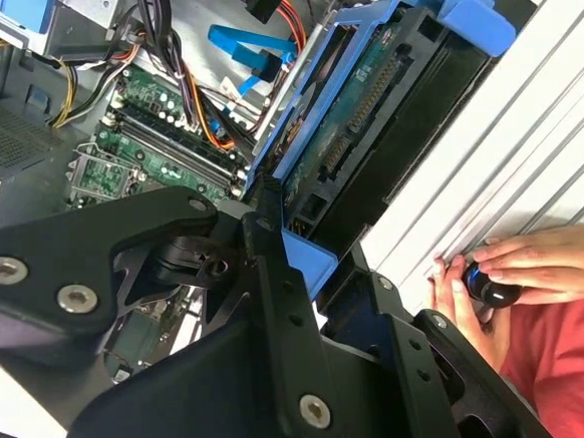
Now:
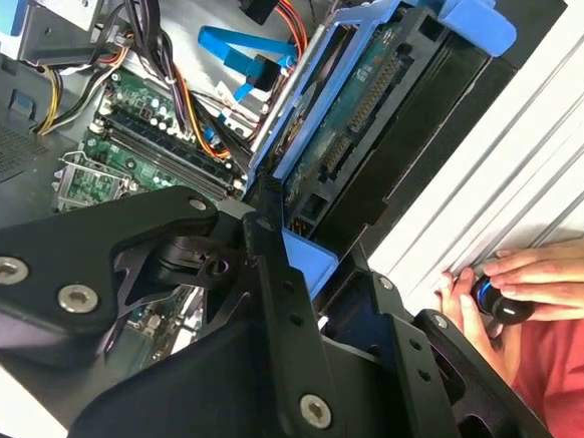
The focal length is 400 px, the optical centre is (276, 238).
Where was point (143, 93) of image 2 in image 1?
[153, 88]
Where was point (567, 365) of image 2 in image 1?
[556, 350]
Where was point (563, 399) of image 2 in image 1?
[552, 384]
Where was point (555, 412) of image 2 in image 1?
[544, 397]
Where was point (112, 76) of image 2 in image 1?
[124, 72]
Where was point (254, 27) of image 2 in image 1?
[257, 26]
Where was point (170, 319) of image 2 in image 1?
[176, 303]
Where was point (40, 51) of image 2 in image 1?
[63, 48]
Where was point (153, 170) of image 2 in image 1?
[160, 161]
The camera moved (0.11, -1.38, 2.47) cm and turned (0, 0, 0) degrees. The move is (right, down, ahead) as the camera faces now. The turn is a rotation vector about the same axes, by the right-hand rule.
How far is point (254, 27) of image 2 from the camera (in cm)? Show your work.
In image 1: (257, 26)
Lens distortion: small
Corrected for the turn = (257, 26) rotated by (0, 0, 0) degrees = (257, 26)
Parallax in x = 257 - 254 = 3 px, too small to triangulate
Depth by eye ≈ 36.6 cm
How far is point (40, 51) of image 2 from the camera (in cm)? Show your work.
In image 1: (63, 48)
Lens distortion: small
Corrected for the turn = (63, 48) rotated by (0, 0, 0) degrees = (63, 48)
Parallax in x = 63 - 40 = 23 px
Pixels from centre = 63 - 276 = -213 px
Depth = (focal length × move right - pixels from centre × move ahead) / parallax = (400 × 0.11 - (-213) × 2.47) / 23 = (44 - (-526.11)) / 23 = 570.11 / 23 = 24.8 cm
